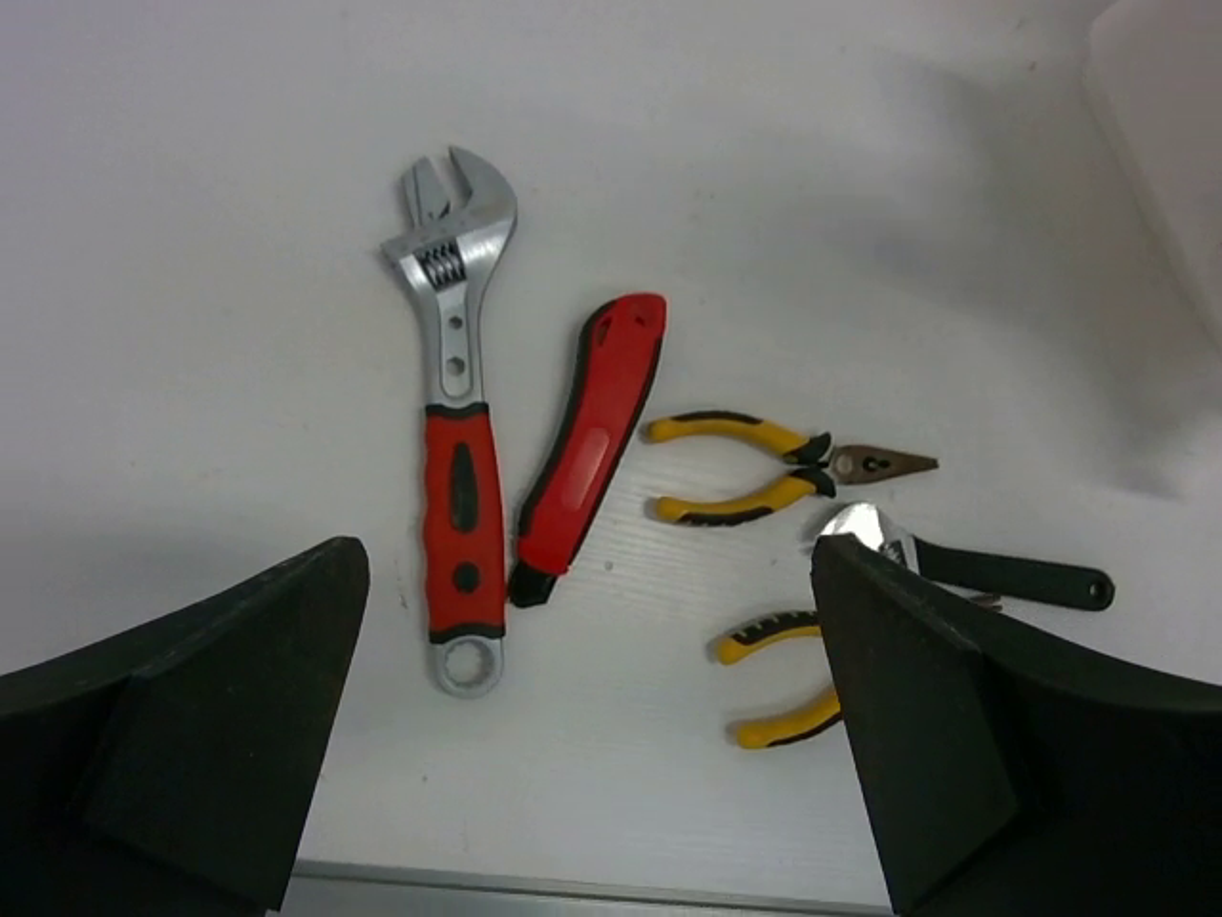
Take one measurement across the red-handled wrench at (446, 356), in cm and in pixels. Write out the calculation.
Physical size ~ 24.9 cm
Endpoints: (439, 682), (451, 147)
Size in the image = sqrt((451 - 439)**2 + (682 - 147)**2) = 535 px
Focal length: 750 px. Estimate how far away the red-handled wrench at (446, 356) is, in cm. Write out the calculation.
Depth = focal length * physical size / size in the image = 750 * 24.9 / 535 = 34.9 cm
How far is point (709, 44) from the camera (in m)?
0.401
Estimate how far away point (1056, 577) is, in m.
0.410
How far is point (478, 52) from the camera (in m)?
0.371
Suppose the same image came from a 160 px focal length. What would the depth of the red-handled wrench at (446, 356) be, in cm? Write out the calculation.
Depth = focal length * physical size / size in the image = 160 * 24.9 / 535 = 7.4 cm
